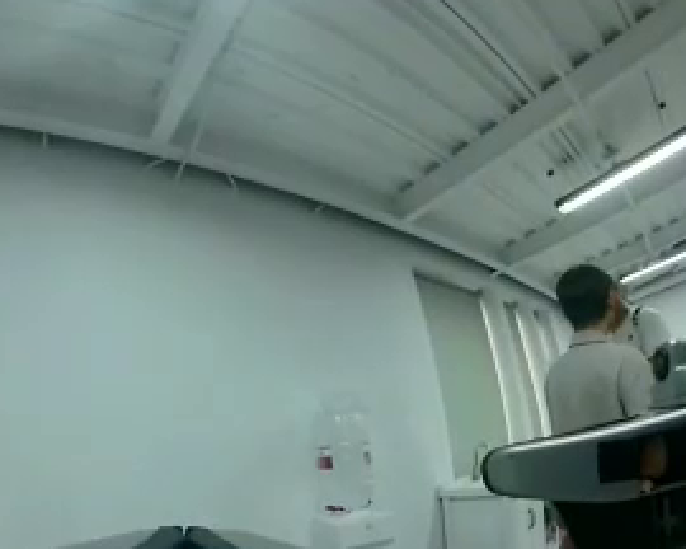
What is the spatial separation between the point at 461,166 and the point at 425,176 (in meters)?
0.29

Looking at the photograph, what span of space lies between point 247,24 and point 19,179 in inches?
51.18

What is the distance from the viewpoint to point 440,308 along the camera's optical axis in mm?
3539

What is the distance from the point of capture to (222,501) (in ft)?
4.65

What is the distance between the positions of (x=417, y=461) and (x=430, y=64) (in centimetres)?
229.9

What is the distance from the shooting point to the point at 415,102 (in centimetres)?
237.0

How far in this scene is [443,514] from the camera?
2413 mm

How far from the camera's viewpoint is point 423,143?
270.9 centimetres

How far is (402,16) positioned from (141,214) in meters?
1.61

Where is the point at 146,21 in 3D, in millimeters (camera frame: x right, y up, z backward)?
(-754, 1167, -1442)

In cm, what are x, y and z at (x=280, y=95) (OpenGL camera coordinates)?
(-28.4, 97.8, -206.7)

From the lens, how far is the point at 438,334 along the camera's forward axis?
3323mm

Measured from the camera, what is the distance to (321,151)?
2.54 meters

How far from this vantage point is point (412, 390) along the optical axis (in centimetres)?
267.5

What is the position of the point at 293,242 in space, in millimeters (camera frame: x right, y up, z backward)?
(-298, 200, -2445)

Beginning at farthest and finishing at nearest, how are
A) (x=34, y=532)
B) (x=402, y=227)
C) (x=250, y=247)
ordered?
(x=402, y=227) → (x=250, y=247) → (x=34, y=532)

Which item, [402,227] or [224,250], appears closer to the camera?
[224,250]

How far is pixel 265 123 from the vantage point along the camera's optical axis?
220.7cm

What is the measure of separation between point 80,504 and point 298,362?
4.249 ft

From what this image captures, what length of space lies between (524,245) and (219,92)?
3.54 m

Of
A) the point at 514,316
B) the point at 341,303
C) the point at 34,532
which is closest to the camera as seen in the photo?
the point at 34,532

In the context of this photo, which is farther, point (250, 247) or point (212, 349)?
point (250, 247)

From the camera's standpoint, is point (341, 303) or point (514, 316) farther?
point (514, 316)
